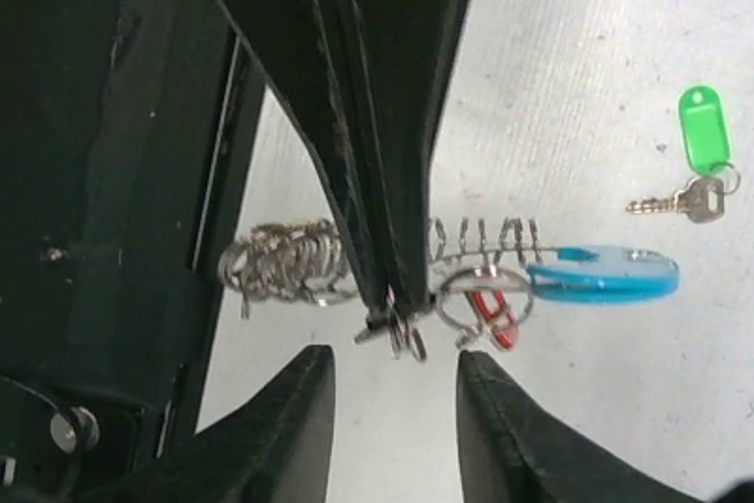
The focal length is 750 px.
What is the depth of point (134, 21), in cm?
41.2
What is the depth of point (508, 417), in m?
0.103
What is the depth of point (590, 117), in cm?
40.9
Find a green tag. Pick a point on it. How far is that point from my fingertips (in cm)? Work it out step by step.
Where the fingertips would meet: at (394, 368), depth ~ 14.9 cm
Green tag: at (704, 127), depth ~ 40.6 cm
Ahead = object depth - fingertip depth = 40.6 - 14.9 = 25.7 cm
Right of the fingertips ~ 16.5 cm
Down from the fingertips ~ -9.9 cm
Straight-line distance = sqrt(ahead**2 + right**2 + down**2) = sqrt(25.7**2 + 16.5**2 + (-9.9)**2) = 32.1 cm
